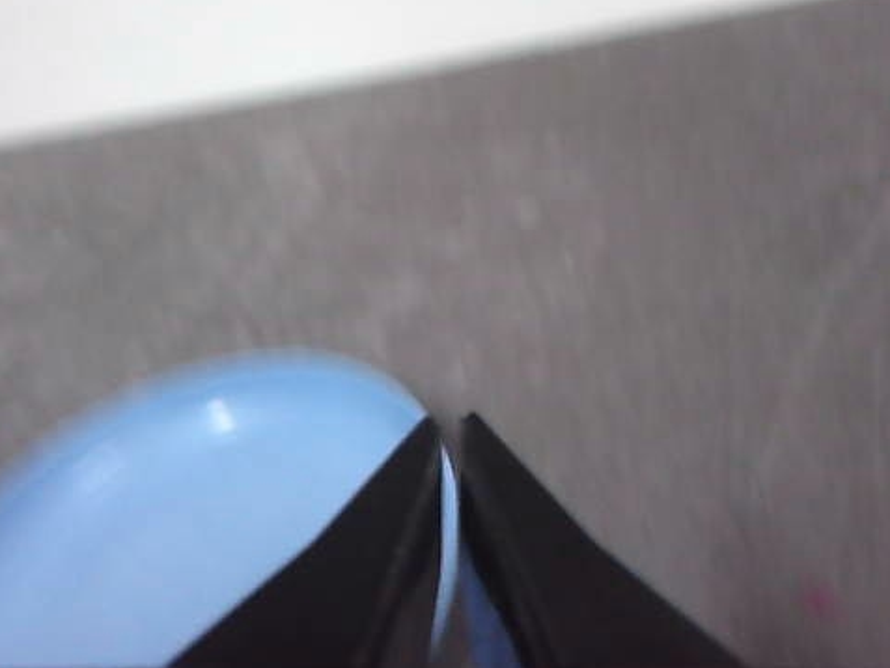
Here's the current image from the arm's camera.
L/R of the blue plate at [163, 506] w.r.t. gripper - Left
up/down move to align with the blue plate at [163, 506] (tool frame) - Down 15.1 centimetres
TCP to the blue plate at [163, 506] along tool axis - 17.5 centimetres
